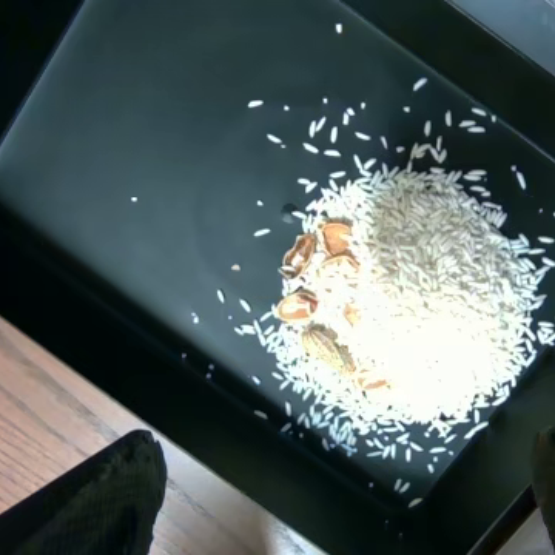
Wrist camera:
Question: Along the gripper's pointing direction, would the black tray at (97,267) lie beyond a 0.08 m advance?
[A] Yes
[B] No
Answer: A

Question: Which side of the fingers is the black tray at (97,267) on, and how far over?
[A] right: 0.110 m
[B] left: 0.110 m
Answer: B

